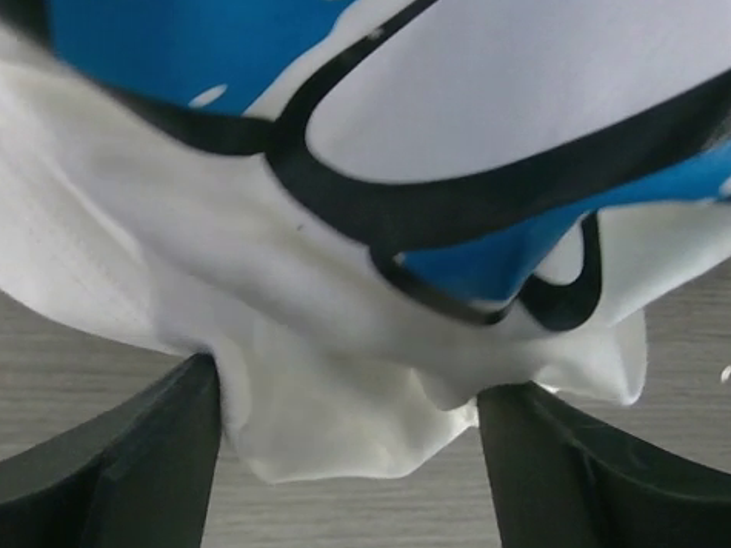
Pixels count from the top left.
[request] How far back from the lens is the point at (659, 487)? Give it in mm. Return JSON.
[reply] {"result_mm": 72}
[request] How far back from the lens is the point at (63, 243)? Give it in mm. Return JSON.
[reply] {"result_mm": 126}
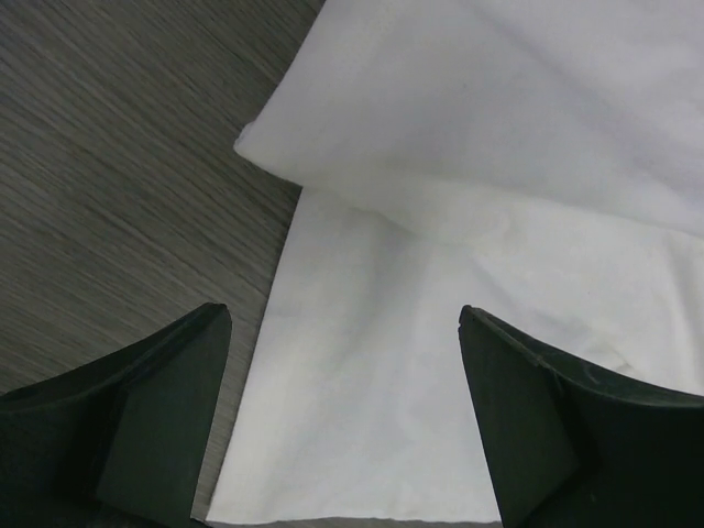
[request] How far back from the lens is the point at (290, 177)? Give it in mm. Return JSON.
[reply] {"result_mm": 179}
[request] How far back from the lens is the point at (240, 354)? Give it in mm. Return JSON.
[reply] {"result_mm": 204}
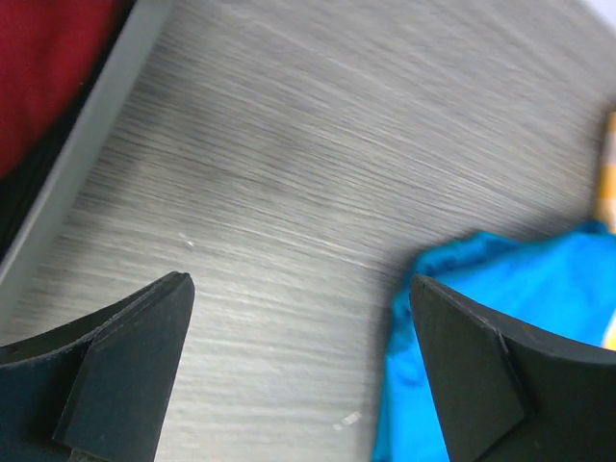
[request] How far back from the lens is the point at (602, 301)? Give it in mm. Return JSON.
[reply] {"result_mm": 291}
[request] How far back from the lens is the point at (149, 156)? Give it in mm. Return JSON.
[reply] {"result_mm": 178}
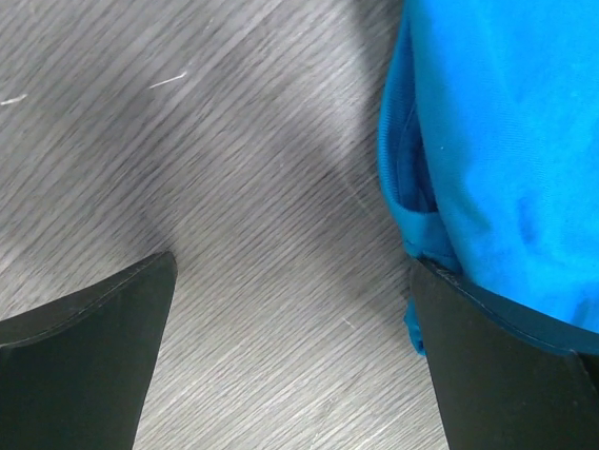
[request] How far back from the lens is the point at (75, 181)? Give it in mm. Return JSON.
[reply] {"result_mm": 137}
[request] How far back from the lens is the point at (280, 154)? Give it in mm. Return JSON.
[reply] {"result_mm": 143}
